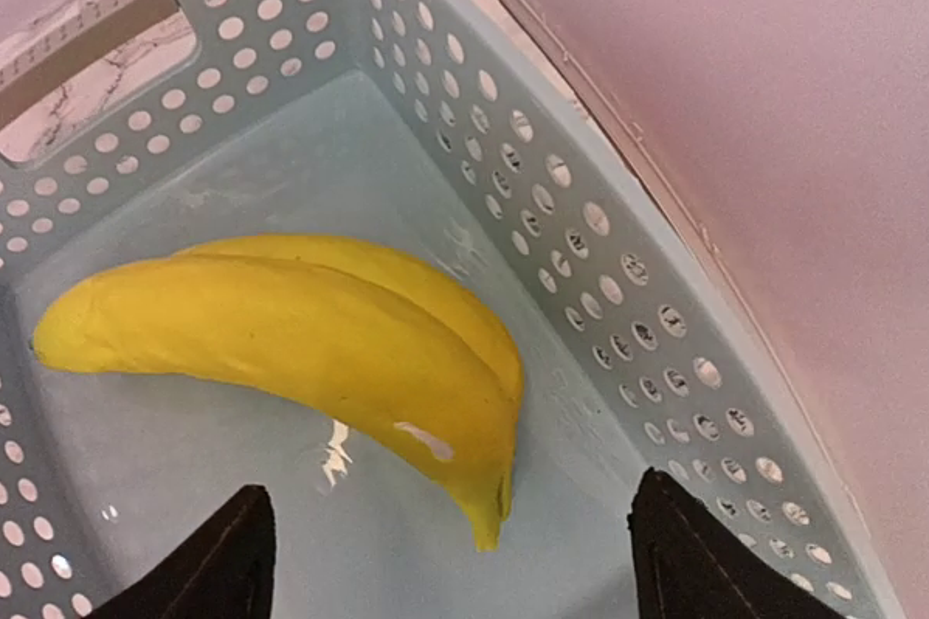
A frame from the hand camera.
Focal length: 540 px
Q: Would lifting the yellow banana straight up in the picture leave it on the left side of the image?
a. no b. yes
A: b. yes
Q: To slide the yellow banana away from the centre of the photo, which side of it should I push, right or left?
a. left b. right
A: b. right
